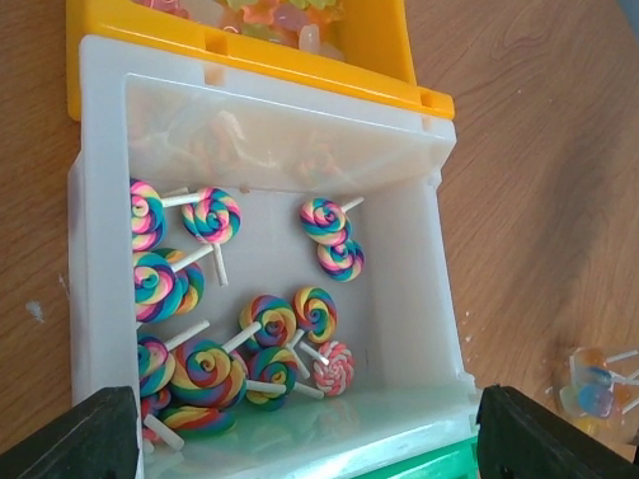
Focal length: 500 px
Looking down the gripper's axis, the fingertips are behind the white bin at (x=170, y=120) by three inches.
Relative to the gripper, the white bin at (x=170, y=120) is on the left.
